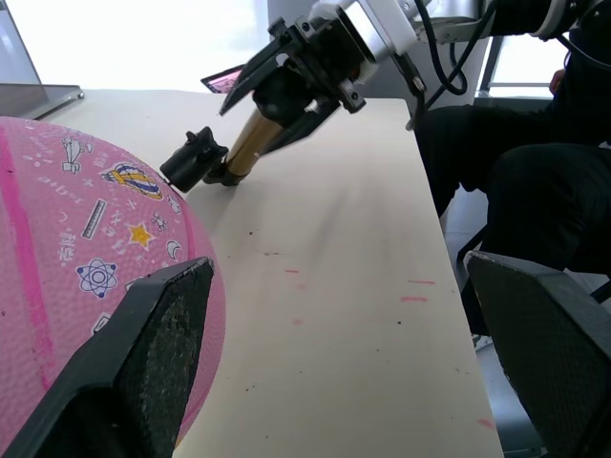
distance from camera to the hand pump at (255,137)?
343 millimeters
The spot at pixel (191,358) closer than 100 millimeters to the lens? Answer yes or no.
Yes
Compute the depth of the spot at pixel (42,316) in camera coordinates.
111 millimeters
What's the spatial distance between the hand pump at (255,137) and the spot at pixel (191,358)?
282 millimeters
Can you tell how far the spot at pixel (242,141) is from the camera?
358 millimeters
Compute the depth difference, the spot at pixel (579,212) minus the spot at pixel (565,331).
585 millimeters
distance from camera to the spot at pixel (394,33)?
260 millimeters
